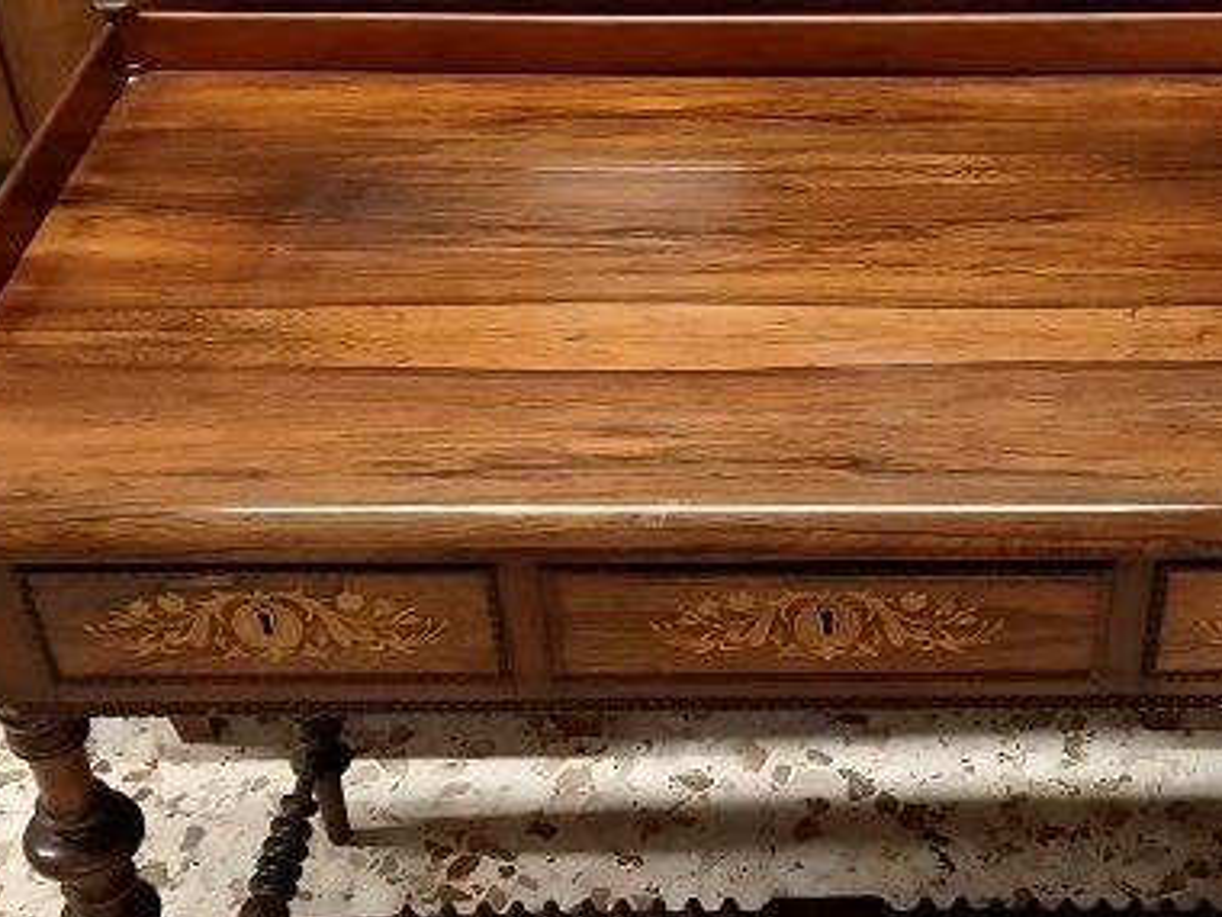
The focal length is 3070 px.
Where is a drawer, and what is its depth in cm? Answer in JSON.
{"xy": [824, 622], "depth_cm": 188.2}
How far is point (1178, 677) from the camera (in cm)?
191.6
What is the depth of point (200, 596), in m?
1.86
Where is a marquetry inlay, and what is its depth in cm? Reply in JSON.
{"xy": [831, 625], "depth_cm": 188.4}
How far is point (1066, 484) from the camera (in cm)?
181.2
